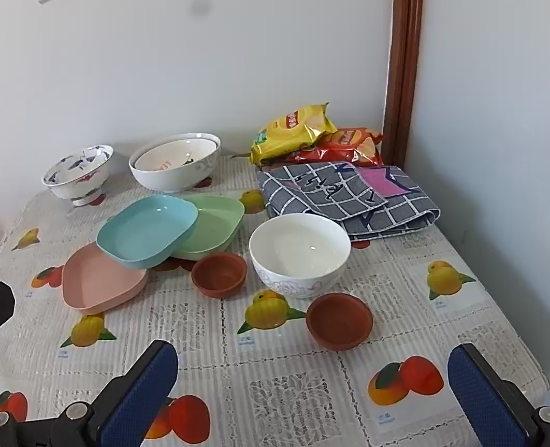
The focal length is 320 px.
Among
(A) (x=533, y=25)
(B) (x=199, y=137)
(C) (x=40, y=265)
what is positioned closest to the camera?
(A) (x=533, y=25)

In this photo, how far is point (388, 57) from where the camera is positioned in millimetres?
693

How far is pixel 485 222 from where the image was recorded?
0.516 m

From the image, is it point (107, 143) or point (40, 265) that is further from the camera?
point (107, 143)

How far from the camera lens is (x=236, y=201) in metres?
0.519

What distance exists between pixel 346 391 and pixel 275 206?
29.0 centimetres

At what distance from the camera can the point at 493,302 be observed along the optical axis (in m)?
0.355

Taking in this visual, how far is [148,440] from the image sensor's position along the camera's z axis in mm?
244

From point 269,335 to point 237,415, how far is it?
0.331 feet

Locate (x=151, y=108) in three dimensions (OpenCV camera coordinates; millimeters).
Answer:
(-295, -273, 682)

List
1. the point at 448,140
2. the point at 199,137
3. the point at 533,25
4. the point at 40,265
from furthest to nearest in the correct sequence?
1. the point at 199,137
2. the point at 448,140
3. the point at 40,265
4. the point at 533,25

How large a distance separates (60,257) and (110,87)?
15.89 inches

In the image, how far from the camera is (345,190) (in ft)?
1.756

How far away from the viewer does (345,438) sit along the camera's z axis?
9.51 inches

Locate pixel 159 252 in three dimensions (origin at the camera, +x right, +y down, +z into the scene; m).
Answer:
(-0.145, 0.034, 0.383)

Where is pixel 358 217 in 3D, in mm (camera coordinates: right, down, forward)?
(129, -11, 485)

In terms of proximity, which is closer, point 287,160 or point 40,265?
point 40,265

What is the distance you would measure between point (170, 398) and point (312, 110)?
0.567 meters

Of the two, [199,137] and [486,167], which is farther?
[199,137]

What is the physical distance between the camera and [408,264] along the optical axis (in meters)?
0.425

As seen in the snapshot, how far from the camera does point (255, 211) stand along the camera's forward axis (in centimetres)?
55.0

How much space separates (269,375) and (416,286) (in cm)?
22.7

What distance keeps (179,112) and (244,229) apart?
37.8 centimetres
